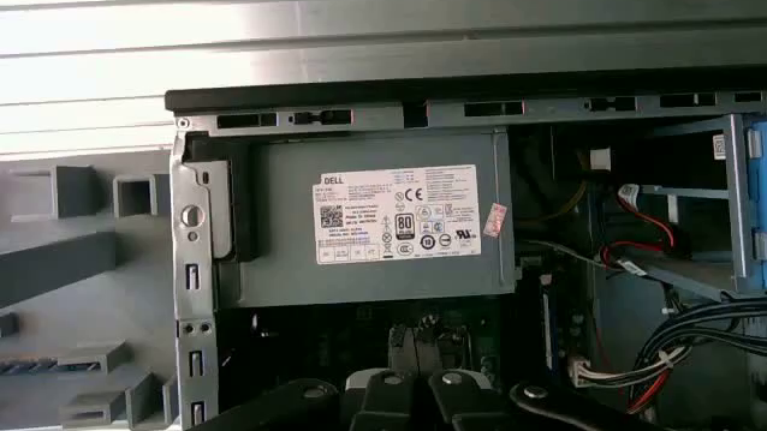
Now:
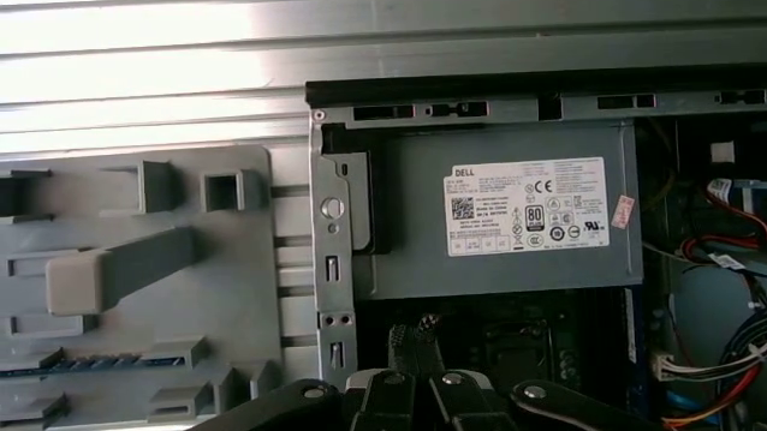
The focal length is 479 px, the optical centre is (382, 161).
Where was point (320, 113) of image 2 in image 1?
[183, 121]
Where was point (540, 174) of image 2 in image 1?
[410, 182]
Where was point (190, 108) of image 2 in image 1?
[114, 112]
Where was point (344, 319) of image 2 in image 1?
[204, 328]
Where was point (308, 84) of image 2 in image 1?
[171, 92]
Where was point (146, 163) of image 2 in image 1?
[60, 168]
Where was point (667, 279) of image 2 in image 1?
[591, 284]
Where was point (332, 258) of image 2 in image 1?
[192, 266]
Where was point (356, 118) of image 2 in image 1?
[220, 126]
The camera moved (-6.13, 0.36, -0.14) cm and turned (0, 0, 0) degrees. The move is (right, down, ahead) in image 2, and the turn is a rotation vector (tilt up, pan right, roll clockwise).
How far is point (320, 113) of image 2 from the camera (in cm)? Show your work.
In image 1: (183, 121)
Lens distortion: small
Corrected for the turn = (183, 121) rotated by (0, 0, 0) degrees = (183, 121)
Disparity in x = 183 - 320 = -137 px
Pixels from centre = 183 - 382 = -199 px
Depth = (focal length * move right - pixels from centre * move ahead) / disparity = (479 * (-6.13) - (-199) * (-0.14)) / (-137) = (-2936.27 - 27.86) / (-137) = -2964.13 / (-137) = 21.6 cm
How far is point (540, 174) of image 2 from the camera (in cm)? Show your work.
In image 1: (410, 182)
Lens distortion: small
Corrected for the turn = (410, 182) rotated by (0, 0, 0) degrees = (410, 182)
Disparity in x = 410 - 540 = -130 px
Pixels from centre = 410 - 382 = 28 px
Depth = (focal length * move right - pixels from centre * move ahead) / disparity = (479 * (-6.13) - 28 * (-0.14)) / (-130) = (-2936.27 - (-3.92)) / (-130) = -2932.35 / (-130) = 22.6 cm
